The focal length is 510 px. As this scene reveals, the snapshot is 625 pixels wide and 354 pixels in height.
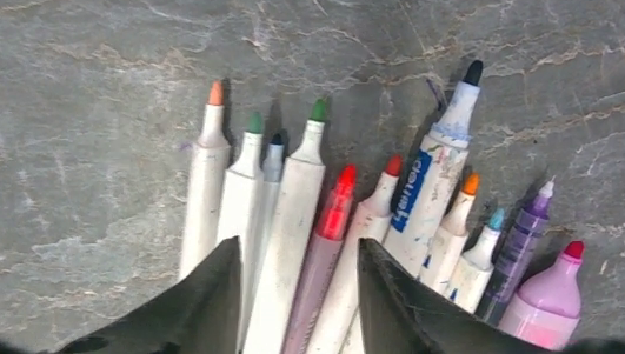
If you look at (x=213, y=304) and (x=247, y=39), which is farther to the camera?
(x=247, y=39)

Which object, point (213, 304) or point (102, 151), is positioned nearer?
point (213, 304)

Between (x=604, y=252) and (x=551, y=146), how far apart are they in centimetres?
4.5

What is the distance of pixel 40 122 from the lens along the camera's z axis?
17.6 centimetres

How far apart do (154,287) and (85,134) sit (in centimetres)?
6.2

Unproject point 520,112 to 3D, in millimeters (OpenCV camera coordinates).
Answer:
(68, -21, 167)

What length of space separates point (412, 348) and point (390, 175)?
10.0cm

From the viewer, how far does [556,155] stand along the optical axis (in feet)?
0.559

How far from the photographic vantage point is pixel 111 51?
168 mm

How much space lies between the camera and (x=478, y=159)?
17.2 cm

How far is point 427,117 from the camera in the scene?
169 mm

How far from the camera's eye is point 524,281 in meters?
0.182

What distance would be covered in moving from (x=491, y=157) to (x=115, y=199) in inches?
5.21

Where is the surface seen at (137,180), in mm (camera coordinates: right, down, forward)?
(-62, 1, 180)

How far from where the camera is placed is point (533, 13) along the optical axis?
159 millimetres

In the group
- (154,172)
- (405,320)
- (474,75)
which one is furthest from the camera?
(154,172)

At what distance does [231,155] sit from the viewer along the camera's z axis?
6.89 inches

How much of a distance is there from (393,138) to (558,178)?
0.057 meters

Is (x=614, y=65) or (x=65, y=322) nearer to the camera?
(x=614, y=65)

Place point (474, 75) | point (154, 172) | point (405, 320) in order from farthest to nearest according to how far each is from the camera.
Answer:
point (154, 172)
point (474, 75)
point (405, 320)

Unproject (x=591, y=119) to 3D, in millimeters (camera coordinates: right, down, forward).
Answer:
(91, -19, 167)

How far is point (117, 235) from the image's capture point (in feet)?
0.611

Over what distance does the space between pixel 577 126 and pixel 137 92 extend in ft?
0.480
